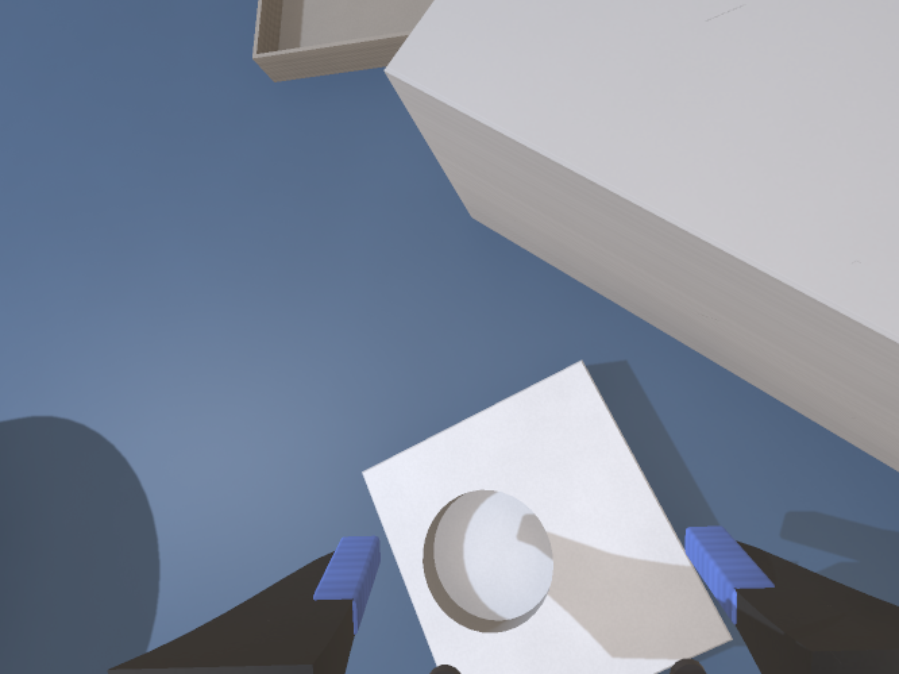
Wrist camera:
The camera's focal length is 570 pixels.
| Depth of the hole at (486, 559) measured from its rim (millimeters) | 11 |
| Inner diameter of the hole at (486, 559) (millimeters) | 37 |
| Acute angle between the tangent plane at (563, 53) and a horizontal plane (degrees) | 0 |
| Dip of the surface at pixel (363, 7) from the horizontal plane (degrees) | 0 |
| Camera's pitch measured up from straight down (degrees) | 18 |
